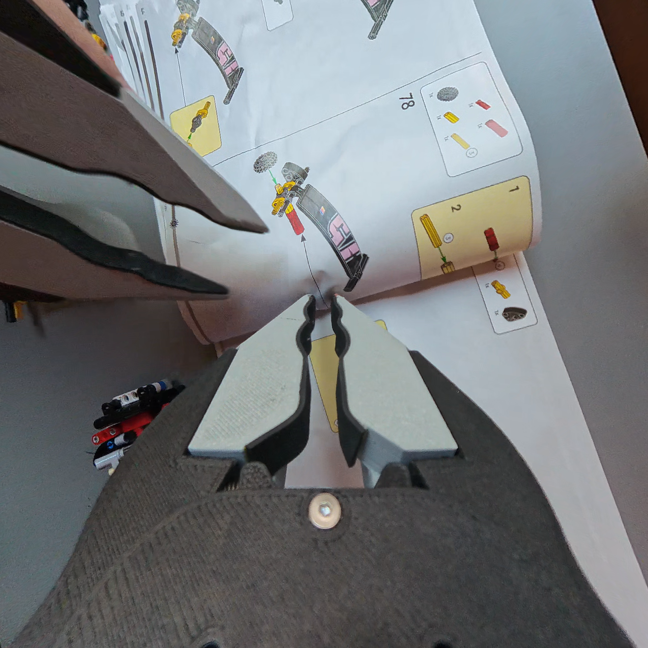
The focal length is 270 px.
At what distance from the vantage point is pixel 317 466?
17.4 cm

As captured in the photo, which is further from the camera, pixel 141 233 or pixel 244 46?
pixel 141 233

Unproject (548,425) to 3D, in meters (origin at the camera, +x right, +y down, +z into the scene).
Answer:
(0.117, 0.053, 0.142)

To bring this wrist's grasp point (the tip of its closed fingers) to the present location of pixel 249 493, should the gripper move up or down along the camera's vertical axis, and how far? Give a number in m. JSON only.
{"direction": "down", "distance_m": 0.047}

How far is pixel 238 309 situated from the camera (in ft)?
0.532

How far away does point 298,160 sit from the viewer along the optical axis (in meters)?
0.152

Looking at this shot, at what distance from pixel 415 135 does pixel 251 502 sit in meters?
0.161

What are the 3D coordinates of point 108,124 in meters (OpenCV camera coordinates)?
(-0.064, -0.059, 0.080)

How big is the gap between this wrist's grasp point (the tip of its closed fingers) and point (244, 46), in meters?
0.165

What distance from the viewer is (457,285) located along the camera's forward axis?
0.149 metres

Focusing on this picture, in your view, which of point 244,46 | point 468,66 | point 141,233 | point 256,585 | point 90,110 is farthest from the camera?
point 141,233

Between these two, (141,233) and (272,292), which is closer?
(272,292)

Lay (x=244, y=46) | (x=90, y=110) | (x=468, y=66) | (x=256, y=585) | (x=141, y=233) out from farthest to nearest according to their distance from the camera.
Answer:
1. (x=141, y=233)
2. (x=244, y=46)
3. (x=468, y=66)
4. (x=90, y=110)
5. (x=256, y=585)

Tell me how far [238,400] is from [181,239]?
0.128 m

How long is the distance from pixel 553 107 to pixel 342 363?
6.77 inches

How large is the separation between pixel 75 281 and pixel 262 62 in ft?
0.535

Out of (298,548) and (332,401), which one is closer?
(298,548)

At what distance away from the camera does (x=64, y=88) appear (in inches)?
2.87

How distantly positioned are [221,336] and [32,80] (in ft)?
0.418

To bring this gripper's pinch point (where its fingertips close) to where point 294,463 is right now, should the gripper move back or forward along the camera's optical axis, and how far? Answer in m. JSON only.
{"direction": "forward", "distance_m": 0.025}

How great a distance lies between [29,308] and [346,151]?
0.289 meters

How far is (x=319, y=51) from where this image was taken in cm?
15.4

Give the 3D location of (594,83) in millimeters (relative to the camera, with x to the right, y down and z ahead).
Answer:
(133, -118, 134)

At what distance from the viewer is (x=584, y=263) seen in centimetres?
13.8

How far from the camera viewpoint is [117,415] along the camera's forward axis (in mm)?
173

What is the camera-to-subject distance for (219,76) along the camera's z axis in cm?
17.0

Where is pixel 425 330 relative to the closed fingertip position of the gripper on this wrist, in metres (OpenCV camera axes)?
(0.058, 0.018, 0.002)
